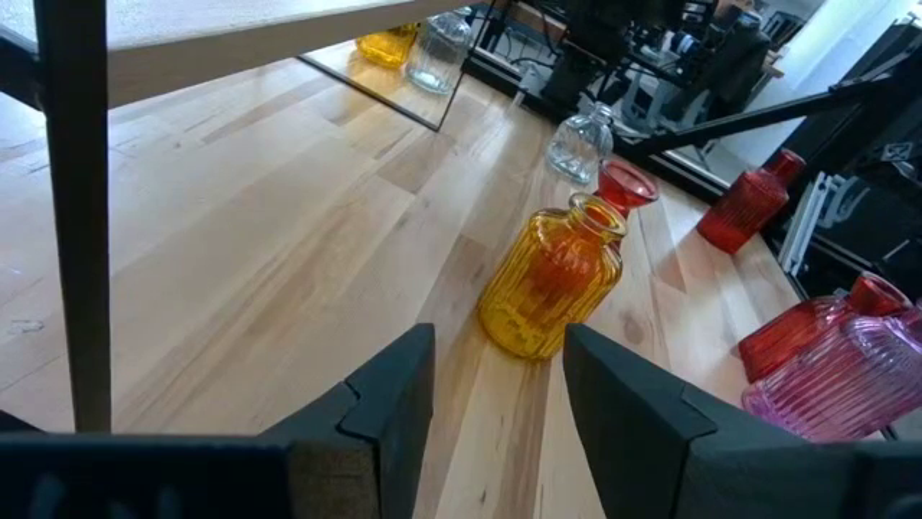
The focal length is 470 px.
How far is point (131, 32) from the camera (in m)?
0.086
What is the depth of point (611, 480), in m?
0.081
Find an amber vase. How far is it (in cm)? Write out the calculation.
Pixel: (558, 274)
Opposite edges: (507, 349), (605, 202)
Apparent span = sqrt((605 - 507)**2 + (349 - 202)**2) = 177 px
Real span ~ 10.0 cm
Depth = focal length * real span / apparent span = 470 * 10.0 / 177 = 26.6 cm
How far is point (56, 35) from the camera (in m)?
0.070
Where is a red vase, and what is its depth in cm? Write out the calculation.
Pixel: (741, 214)
Opposite edges: (736, 182), (771, 216)
Apparent span = sqrt((771 - 736)**2 + (216 - 182)**2) = 49 px
Real span ~ 5.5 cm
Depth = focal length * real span / apparent span = 470 * 5.5 / 49 = 52.8 cm
